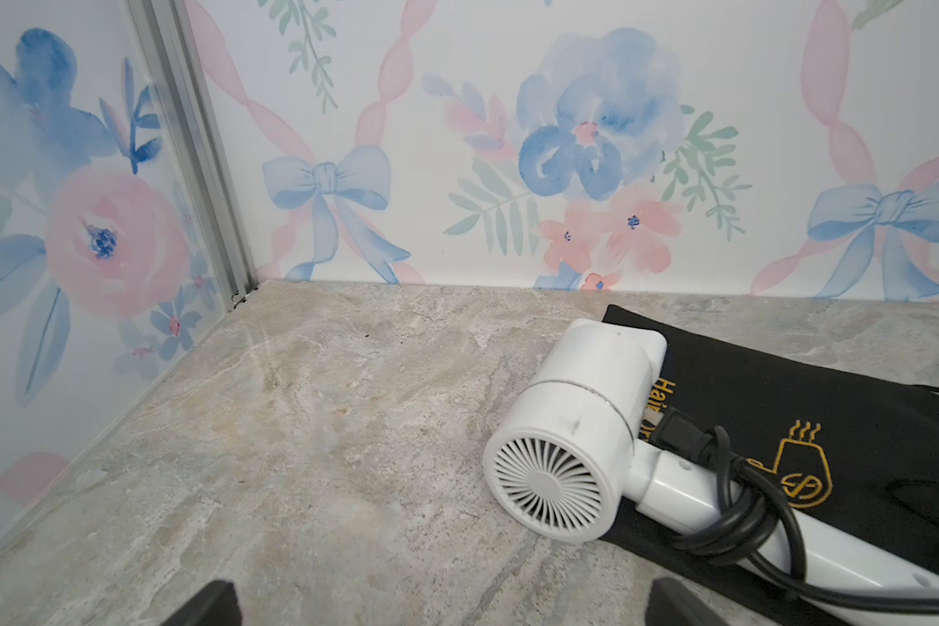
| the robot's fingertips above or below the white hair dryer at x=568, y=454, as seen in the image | below |
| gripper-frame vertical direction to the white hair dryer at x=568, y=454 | down |
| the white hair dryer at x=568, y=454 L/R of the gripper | right |
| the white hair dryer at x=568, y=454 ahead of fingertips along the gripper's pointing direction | 89 millimetres |
